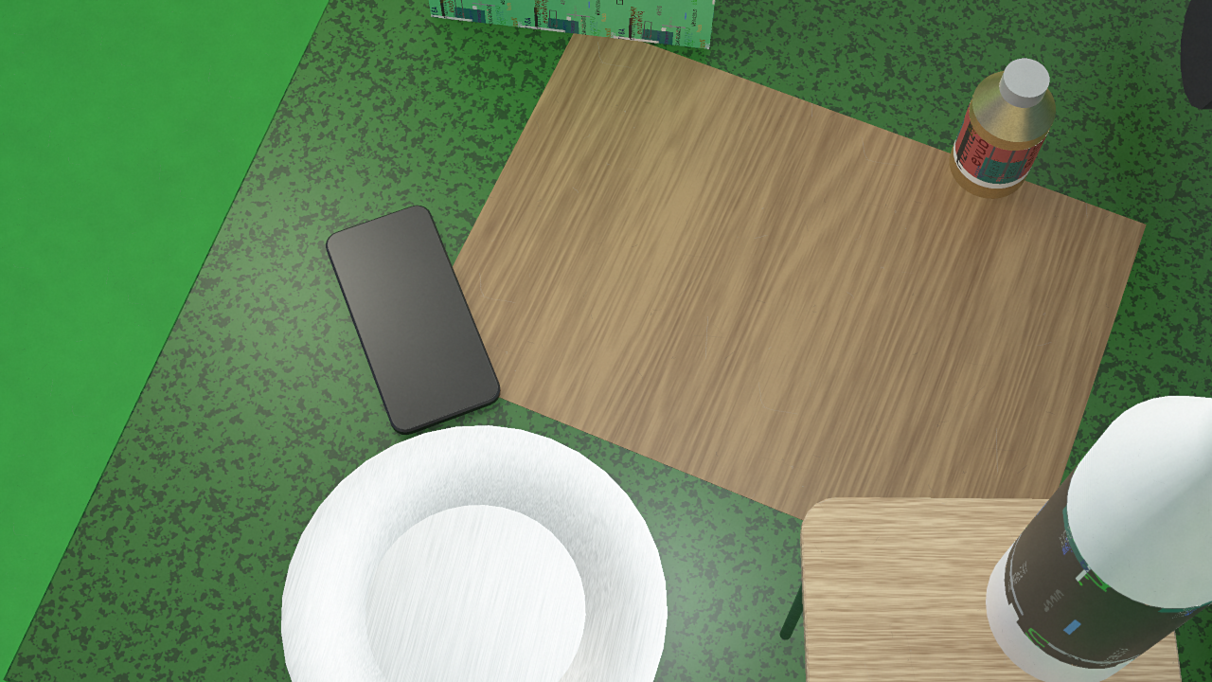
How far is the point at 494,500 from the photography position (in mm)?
1063

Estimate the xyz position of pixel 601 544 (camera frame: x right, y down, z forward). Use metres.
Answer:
(-0.003, 0.130, 1.046)

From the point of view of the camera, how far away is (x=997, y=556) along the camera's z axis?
0.805 metres

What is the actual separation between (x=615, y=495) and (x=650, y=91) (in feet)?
1.036

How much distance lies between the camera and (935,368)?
3.630ft

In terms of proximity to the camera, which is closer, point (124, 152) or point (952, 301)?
point (952, 301)

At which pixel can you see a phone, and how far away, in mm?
[412, 319], 1110 mm

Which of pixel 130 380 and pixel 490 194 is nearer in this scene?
pixel 490 194

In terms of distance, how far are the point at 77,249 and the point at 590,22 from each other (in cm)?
115.3

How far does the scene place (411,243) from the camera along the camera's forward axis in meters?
1.133

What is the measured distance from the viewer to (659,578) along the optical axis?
1033 mm

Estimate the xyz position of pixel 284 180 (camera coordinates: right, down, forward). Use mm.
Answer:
(-229, -114, 1162)

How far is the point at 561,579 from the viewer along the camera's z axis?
1.043 m

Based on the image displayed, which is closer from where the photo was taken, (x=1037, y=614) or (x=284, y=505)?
(x=1037, y=614)

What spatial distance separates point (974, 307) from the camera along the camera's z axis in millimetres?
1125

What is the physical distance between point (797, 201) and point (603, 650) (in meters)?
0.352

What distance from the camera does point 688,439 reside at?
3.560 ft

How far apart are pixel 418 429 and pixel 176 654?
20.8 cm
